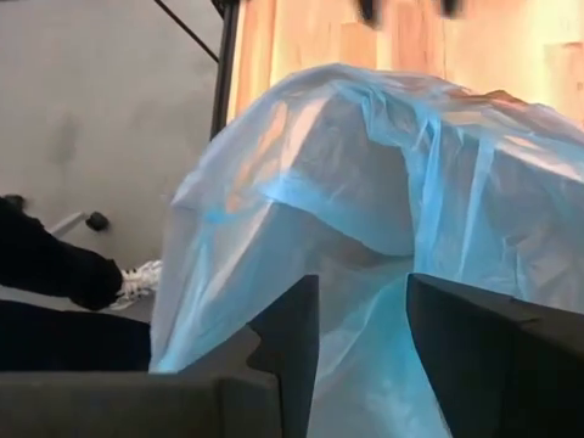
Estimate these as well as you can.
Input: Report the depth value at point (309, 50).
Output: 492 millimeters
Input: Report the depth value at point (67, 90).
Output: 1673 millimeters
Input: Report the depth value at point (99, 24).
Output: 1717 millimeters
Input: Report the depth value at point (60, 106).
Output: 1665 millimeters
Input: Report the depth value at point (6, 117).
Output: 1735 millimeters
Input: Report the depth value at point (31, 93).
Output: 1730 millimeters
